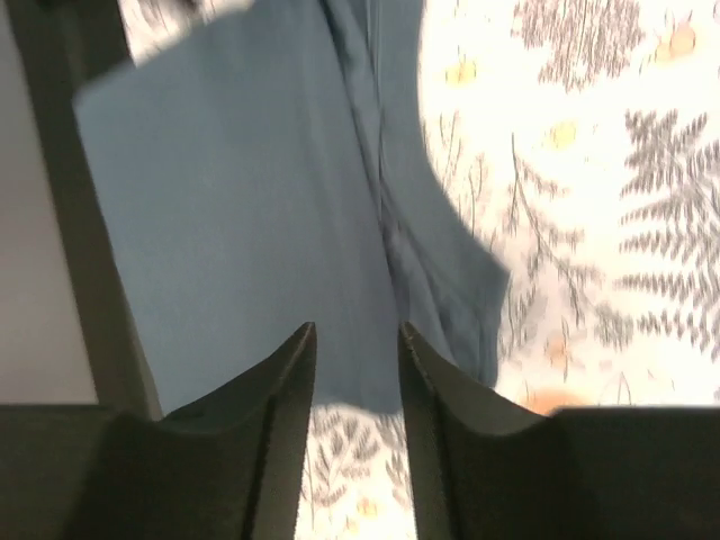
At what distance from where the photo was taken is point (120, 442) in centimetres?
3.8

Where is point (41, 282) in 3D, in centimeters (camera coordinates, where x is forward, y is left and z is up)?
(39.3, 28.8, -0.7)

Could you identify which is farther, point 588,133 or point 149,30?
point 149,30

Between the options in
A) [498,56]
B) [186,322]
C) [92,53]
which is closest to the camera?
[498,56]

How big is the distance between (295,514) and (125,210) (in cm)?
25.9

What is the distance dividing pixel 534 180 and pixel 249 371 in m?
0.184

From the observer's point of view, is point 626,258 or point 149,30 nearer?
point 626,258

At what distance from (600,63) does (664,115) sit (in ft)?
0.126

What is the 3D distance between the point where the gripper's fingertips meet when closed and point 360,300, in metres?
0.120

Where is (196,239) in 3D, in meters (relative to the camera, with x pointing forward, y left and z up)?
(0.296, 0.110, 0.024)

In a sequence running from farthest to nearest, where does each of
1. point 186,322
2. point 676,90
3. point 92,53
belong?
point 92,53, point 186,322, point 676,90

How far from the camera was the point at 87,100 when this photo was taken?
0.971 feet

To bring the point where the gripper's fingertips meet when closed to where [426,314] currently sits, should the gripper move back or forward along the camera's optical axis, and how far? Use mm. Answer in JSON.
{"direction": "forward", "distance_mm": 106}

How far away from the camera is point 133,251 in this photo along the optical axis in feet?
0.992

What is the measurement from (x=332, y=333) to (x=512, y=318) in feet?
0.355

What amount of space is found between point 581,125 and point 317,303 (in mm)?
176

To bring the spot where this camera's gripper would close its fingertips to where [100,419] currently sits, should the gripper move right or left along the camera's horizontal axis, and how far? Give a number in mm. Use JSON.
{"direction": "left", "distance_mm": 20}

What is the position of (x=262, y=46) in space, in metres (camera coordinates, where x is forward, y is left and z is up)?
(0.280, 0.062, 0.146)

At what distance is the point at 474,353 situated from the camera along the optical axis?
0.246m

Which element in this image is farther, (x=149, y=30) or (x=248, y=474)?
(x=149, y=30)

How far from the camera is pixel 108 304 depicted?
360 millimetres

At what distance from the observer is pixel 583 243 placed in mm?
220

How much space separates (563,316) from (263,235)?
7.26 inches

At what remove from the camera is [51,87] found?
0.366 meters

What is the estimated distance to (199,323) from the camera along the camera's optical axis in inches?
11.96

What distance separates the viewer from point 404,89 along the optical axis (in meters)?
0.249

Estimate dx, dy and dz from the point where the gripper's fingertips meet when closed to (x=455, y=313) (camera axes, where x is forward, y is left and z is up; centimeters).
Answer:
(9.9, -5.4, -0.2)
